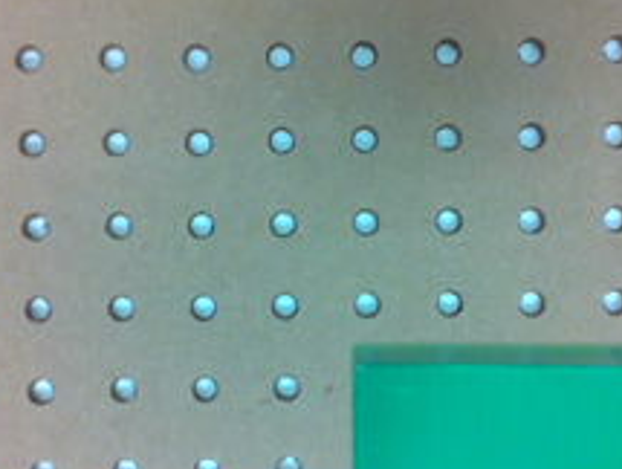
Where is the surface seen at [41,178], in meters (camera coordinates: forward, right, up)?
(0.274, -0.082, 0.017)

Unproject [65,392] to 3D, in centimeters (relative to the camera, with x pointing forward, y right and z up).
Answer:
(27.5, -7.6, -4.9)

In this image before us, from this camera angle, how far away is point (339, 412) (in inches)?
10.68

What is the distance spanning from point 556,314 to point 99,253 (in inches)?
5.55

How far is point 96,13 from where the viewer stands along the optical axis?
0.27 m

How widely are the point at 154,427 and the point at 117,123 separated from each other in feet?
0.31

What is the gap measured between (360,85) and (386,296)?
0.07 meters

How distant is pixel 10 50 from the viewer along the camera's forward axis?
10.83 inches

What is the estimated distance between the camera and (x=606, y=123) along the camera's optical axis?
26.8 cm

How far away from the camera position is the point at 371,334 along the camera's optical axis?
0.889ft

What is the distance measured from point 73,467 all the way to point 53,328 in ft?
0.14

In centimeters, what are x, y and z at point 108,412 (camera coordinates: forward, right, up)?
(27.4, -6.2, -5.5)

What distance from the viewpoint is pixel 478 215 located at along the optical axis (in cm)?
26.9

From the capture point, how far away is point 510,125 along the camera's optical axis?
269mm

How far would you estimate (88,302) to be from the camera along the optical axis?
0.27 metres

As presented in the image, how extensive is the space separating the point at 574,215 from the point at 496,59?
0.05 metres

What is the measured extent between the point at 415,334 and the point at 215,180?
77mm

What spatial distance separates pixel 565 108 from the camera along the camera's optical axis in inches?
10.56
